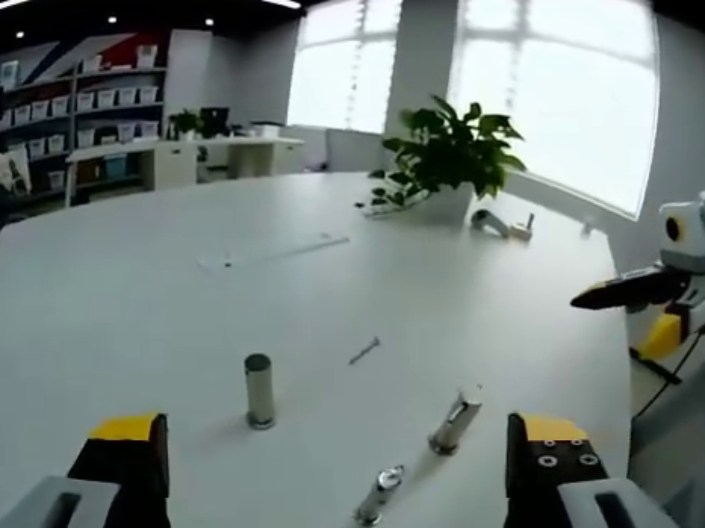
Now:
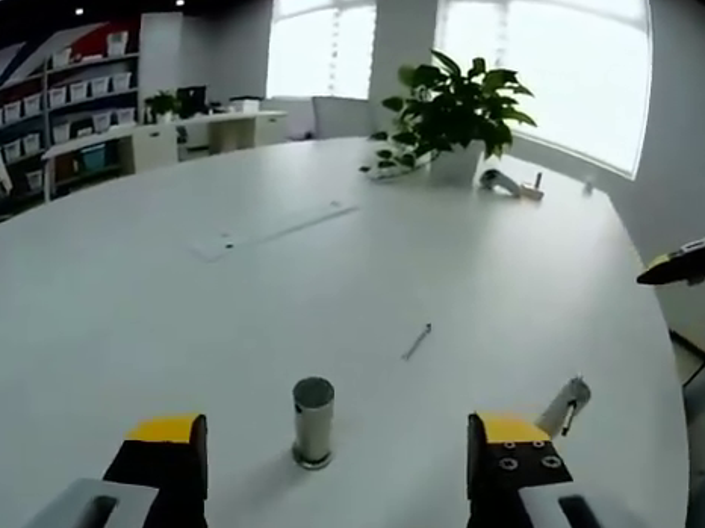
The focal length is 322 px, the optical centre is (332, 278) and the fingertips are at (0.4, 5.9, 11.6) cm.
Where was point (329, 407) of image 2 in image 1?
[267, 376]
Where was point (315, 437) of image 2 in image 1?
[259, 400]
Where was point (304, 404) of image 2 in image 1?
[250, 371]
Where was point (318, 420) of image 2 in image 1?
[262, 387]
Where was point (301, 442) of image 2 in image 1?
[251, 405]
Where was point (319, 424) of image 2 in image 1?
[263, 391]
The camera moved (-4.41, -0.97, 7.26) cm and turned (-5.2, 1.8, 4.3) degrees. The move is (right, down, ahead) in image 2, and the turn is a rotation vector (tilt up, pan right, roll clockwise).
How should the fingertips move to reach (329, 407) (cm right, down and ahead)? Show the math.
Match in image 1: (267, 376)
Lens distortion: small
With the camera's turn undone = (267, 376) rotated by (5.2, -1.8, -4.3) degrees = (264, 350)
Parallax in x = 264 - 329 = -65 px
Pixels from centre = 264 - 332 = -68 px
Depth = (focal length × move right - pixels from centre × move ahead) / parallax = (322 × (-4.41) - (-68) × 7.26) / (-65) = (-1420.02 - (-493.68)) / (-65) = -926.34 / (-65) = 14.3 cm
Right of the camera ≈ -0.1 cm
Down from the camera ≈ 6.1 cm
Offset = (right, down, depth) - fingertips = (-0.1, 6.1, 14.3) - (0.4, 5.9, 11.6) = (-0.5, 0.2, 2.7) cm
Would the fingertips close on that exact spot? no
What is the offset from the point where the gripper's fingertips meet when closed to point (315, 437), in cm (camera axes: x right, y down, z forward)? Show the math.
Match in image 1: (259, 400)
Lens distortion: large, but it mostly cancels out here
With the camera's turn undone = (259, 400) rotated by (5.2, -1.8, -4.3) degrees = (259, 374)
Parallax in y = 374 - 437 = -63 px
Pixels from centre = 374 - 278 = 96 px
Depth = (focal length × move down - pixels from centre × move ahead) / parallax = (322 × (-0.97) - 96 × 7.26) / (-63) = (-312.34 - 696.96) / (-63) = -1009.3 / (-63) = 16.0 cm
Right of the camera ≈ -0.9 cm
Down from the camera ≈ 8.7 cm
Offset = (right, down, depth) - fingertips = (-0.9, 8.7, 16.0) - (0.4, 5.9, 11.6) = (-1.3, 2.8, 4.4) cm
Would the fingertips close on that exact spot? no
